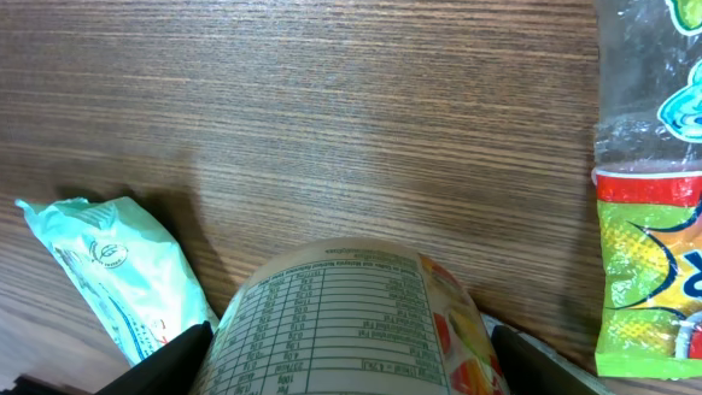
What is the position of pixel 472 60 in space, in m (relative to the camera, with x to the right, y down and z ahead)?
(0.033, -0.038, 0.107)

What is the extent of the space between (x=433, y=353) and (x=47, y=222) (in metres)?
0.173

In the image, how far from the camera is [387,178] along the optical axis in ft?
0.440

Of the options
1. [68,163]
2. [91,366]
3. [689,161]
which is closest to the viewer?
[689,161]

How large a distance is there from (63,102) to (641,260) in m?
0.215

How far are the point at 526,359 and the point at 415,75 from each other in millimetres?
79

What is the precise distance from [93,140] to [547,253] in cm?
18.5

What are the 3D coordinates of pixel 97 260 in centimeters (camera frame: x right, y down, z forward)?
(-10.4, 2.6, 15.9)

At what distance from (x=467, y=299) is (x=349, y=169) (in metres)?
0.064

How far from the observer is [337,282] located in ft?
0.249

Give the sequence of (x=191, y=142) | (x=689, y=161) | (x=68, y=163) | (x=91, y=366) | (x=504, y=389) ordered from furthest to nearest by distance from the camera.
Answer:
(x=91, y=366) → (x=68, y=163) → (x=191, y=142) → (x=689, y=161) → (x=504, y=389)

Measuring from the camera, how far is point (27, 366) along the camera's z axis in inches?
13.25

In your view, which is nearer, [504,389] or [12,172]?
[504,389]

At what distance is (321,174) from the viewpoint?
0.141 metres

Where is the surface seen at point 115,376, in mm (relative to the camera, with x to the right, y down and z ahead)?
(-178, 135, 291)

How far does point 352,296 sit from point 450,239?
0.075 m

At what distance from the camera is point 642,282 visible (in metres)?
0.110

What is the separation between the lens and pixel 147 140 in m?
0.158

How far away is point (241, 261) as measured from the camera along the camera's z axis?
17.9cm

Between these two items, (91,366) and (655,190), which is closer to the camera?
(655,190)

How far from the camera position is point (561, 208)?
12.1 centimetres

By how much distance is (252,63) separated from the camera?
12.7cm

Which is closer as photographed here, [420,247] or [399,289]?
[399,289]
